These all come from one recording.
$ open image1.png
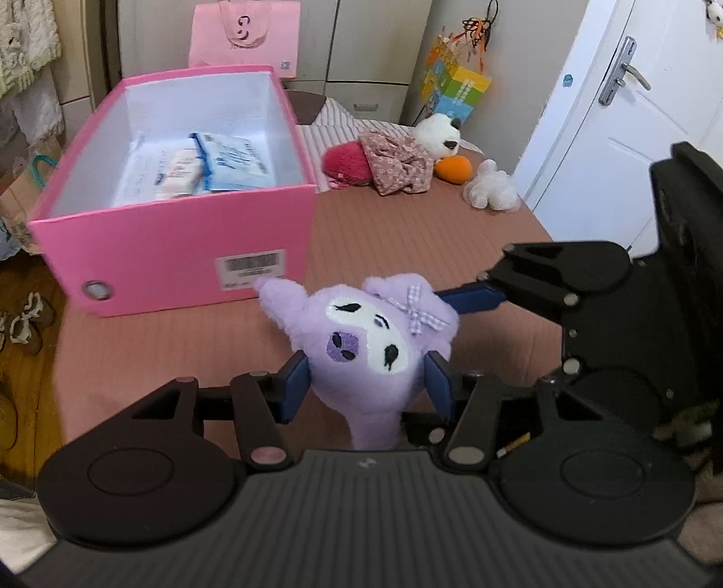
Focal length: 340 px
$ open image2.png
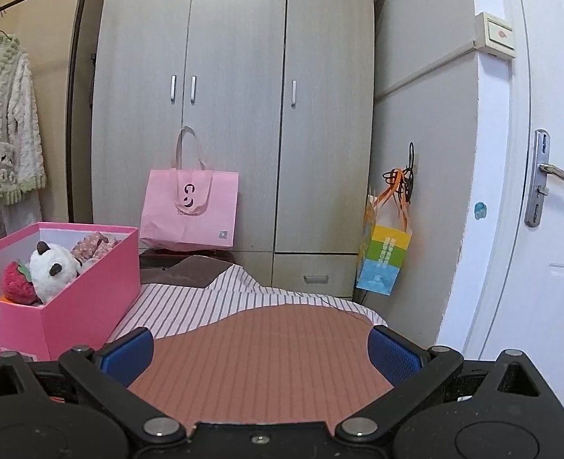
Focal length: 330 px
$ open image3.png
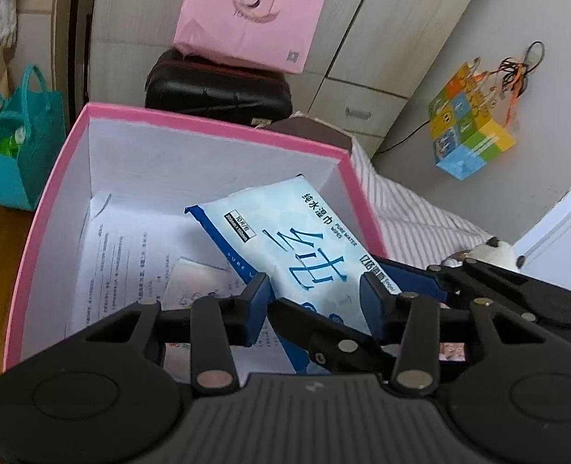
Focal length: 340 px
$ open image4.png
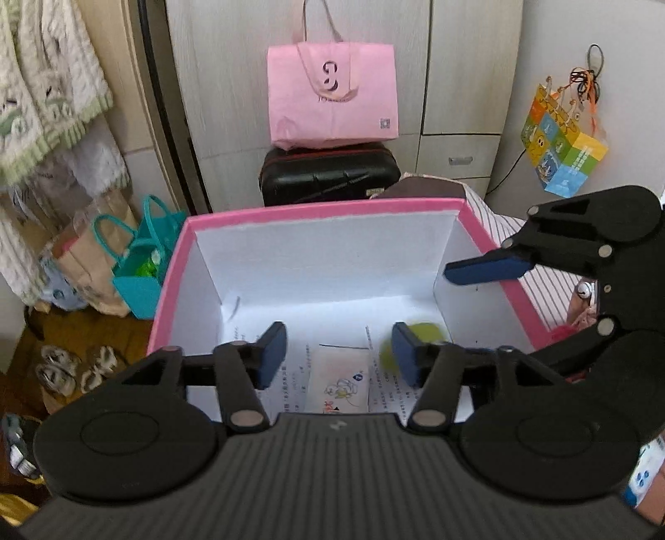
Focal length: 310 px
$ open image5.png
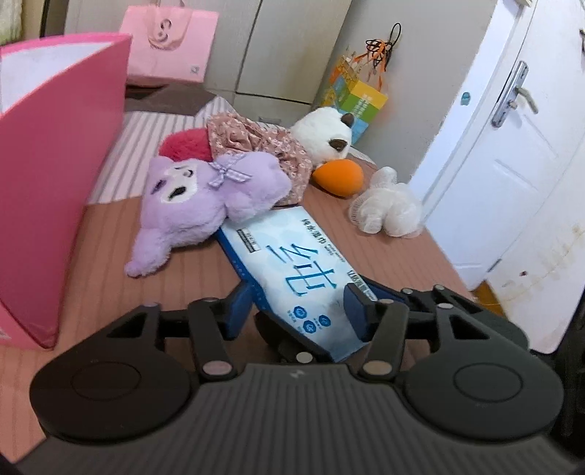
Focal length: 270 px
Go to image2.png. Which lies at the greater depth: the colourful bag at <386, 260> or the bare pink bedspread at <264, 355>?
the colourful bag

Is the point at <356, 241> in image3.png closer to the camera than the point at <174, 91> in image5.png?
yes

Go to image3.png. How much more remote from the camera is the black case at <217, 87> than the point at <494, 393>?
approx. 65.6 cm

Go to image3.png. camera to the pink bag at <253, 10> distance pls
approx. 64.3 cm

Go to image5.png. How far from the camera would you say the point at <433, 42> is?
approx. 53.5 cm

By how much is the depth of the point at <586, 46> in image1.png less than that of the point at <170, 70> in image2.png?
55.9 cm

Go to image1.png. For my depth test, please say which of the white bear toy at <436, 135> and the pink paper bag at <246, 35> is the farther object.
the pink paper bag

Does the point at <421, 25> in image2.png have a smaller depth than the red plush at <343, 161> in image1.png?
no

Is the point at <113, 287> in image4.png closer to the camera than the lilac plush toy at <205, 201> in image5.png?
no

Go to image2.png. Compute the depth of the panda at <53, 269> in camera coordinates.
approx. 34.0 cm

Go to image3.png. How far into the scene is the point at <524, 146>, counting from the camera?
approx. 66.5 cm

